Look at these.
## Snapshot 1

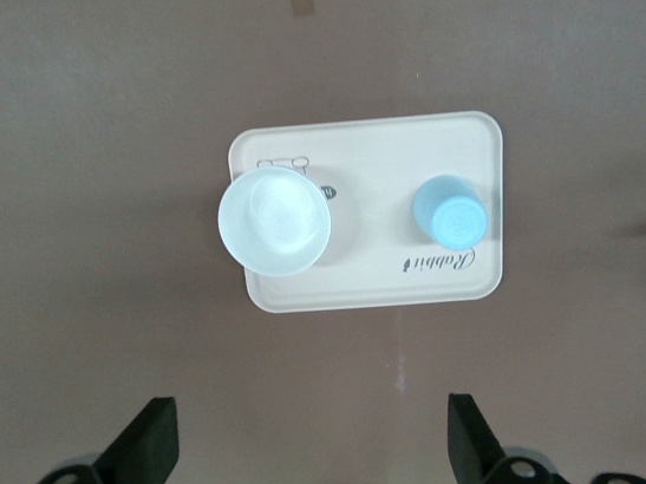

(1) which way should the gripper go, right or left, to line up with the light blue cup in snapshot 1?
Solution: right
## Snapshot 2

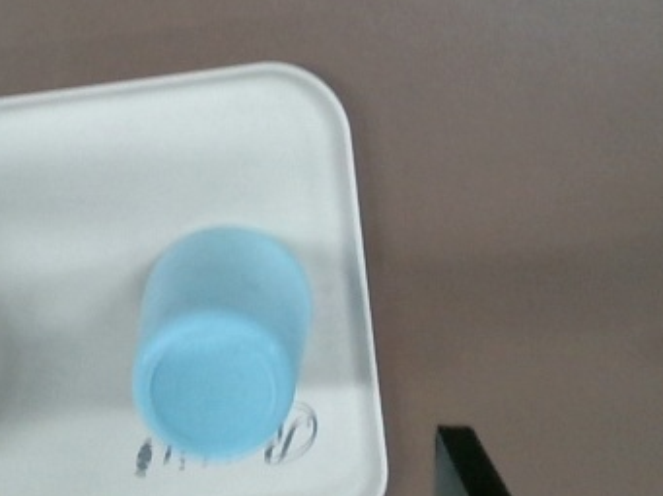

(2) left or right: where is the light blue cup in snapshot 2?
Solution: left
